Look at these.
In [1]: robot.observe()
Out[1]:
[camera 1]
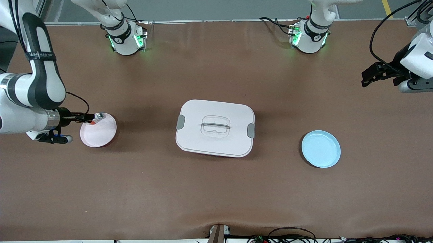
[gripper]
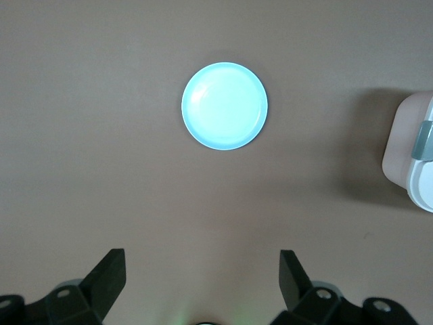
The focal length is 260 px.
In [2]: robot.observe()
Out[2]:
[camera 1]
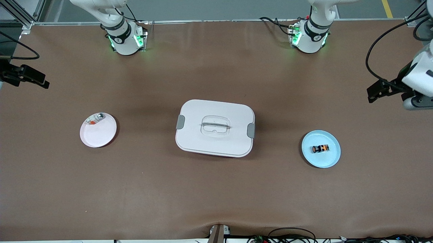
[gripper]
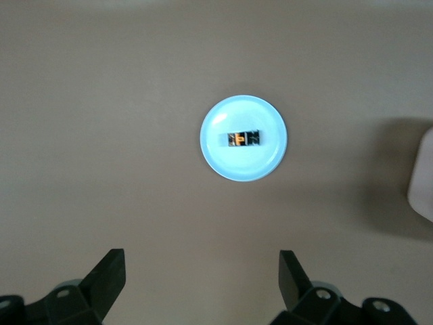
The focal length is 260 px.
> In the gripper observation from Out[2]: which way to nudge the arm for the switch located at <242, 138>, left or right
The answer is right.
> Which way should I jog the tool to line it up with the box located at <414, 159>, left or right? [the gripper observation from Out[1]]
For the box located at <414, 159>, it's right.
